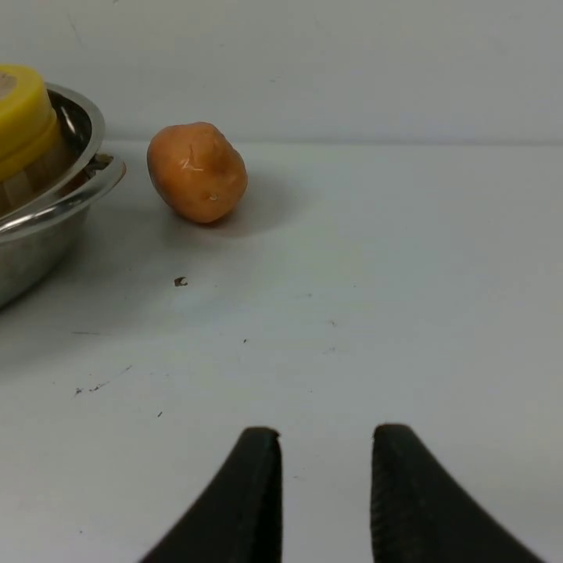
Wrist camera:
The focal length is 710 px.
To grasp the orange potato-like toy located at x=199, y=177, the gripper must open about 0.070 meters.
